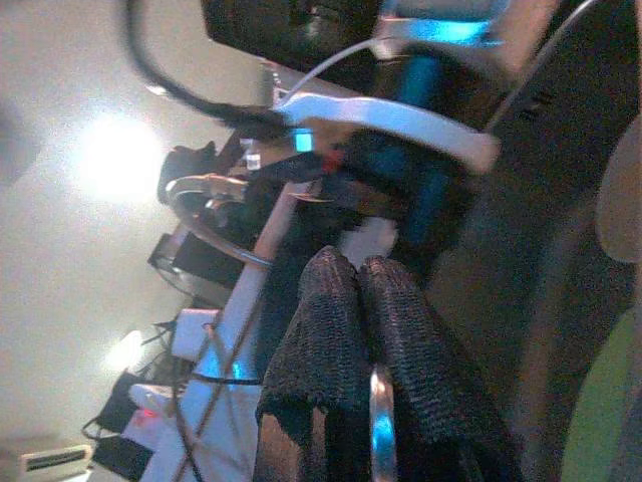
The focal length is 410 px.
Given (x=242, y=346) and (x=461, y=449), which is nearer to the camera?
(x=461, y=449)

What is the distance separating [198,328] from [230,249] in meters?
0.117

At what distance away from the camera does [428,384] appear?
0.194 feet

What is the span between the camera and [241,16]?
595 mm

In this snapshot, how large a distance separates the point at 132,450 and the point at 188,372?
14.0 centimetres

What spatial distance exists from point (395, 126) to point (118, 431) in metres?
0.626

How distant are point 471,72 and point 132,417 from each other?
0.623 m

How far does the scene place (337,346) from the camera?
0.064 m

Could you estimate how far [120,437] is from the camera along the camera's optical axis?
0.574 m

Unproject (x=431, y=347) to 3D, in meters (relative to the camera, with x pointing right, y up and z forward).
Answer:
(0.017, -0.017, 0.063)

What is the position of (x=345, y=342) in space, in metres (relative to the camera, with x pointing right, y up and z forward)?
(0.003, -0.016, 0.065)

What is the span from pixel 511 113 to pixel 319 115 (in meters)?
0.404

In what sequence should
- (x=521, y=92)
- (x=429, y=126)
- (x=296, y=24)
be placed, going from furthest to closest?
1. (x=296, y=24)
2. (x=521, y=92)
3. (x=429, y=126)

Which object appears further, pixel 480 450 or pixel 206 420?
pixel 206 420

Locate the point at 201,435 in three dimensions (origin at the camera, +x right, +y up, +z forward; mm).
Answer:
(-158, -253, 525)

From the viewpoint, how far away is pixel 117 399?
585 mm

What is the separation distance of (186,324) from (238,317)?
0.074m

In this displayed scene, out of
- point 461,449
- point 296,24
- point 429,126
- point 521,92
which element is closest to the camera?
point 461,449

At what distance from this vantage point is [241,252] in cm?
58.5

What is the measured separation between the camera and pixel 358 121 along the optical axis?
0.459 ft

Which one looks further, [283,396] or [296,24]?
[296,24]

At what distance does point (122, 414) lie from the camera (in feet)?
1.903

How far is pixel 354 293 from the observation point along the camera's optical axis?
7.8 centimetres
